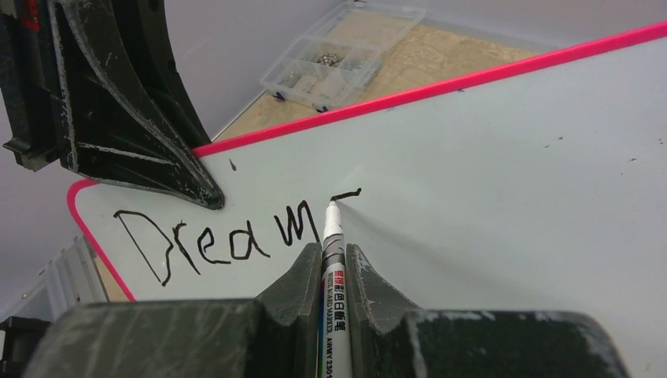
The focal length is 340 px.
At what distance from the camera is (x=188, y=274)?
252 millimetres

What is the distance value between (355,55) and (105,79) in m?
0.48

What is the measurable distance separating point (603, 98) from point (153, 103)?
21.7 centimetres

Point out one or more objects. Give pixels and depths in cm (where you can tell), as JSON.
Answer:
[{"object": "white marker", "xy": [333, 235], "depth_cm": 15.1}, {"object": "clear plastic compartment box", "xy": [342, 51]}, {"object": "short fresh stroke", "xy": [346, 193], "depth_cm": 19.5}]

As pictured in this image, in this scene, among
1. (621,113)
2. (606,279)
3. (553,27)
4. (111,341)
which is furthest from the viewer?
(553,27)

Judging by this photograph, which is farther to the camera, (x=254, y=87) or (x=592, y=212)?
(x=254, y=87)

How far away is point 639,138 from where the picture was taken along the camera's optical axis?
153 millimetres

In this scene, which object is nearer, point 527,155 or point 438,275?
point 527,155

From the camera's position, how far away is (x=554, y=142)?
161mm

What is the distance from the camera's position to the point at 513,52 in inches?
19.60

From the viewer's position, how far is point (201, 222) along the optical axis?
228 mm

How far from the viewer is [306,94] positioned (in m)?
0.59

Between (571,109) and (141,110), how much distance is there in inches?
8.14

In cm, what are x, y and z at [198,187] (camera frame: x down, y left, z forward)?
(-0.4, 8.3, 20.0)

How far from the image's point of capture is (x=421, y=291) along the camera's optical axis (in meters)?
0.21

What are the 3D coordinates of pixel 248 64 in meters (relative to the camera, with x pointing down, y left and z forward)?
(-0.263, 0.185, 0.691)

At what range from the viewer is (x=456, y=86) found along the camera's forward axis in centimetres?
16.0

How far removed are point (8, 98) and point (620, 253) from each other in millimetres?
306
